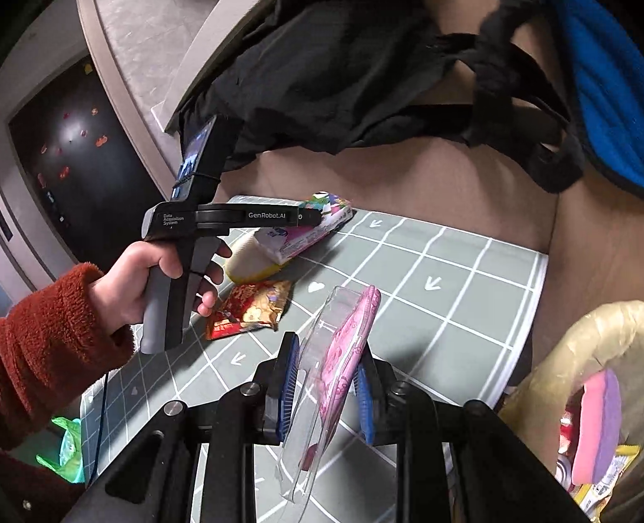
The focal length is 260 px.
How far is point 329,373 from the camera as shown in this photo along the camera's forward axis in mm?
90

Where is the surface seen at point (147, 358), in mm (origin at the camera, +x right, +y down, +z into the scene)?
(-227, 122, 259)

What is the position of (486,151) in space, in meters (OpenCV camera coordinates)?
(0.125, -0.086, 0.154)

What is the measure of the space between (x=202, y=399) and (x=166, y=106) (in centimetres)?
69.8

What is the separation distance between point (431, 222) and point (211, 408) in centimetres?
25.0

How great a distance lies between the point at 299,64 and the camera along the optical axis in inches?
7.08

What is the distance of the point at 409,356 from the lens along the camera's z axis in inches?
6.15

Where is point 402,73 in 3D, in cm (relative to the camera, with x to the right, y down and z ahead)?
(6.0, -14.2, 14.8)

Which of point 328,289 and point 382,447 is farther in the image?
point 328,289

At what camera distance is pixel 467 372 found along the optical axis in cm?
13.0

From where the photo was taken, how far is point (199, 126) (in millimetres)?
432

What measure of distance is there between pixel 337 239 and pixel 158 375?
26.1 cm

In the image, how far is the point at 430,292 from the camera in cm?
18.5

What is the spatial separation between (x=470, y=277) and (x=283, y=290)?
0.556ft

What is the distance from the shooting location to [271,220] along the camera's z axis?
200 millimetres

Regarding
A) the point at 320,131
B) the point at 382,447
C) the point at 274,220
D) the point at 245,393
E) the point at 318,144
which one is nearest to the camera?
the point at 245,393

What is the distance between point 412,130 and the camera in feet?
0.60

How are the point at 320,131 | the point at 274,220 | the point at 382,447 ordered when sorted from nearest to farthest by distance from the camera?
the point at 382,447 → the point at 274,220 → the point at 320,131

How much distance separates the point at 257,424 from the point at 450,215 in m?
0.23

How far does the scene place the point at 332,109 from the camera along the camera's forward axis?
20.2cm

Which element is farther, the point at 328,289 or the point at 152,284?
the point at 328,289

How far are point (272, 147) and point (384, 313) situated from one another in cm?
30.7

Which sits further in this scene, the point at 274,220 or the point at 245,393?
the point at 274,220
